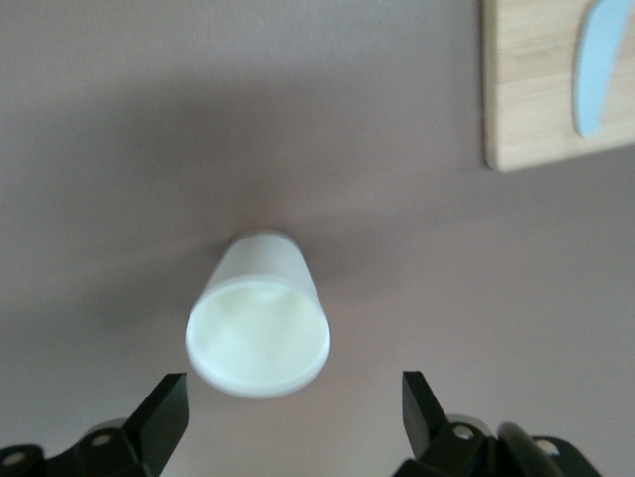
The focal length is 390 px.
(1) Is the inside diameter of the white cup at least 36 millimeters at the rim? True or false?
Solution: true
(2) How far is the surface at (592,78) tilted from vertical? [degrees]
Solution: 88
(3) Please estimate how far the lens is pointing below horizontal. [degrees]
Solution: 64
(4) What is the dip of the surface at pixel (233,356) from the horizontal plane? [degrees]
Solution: 76
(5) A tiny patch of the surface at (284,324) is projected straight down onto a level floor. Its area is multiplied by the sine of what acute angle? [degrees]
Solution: 15
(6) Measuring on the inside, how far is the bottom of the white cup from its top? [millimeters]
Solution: 70
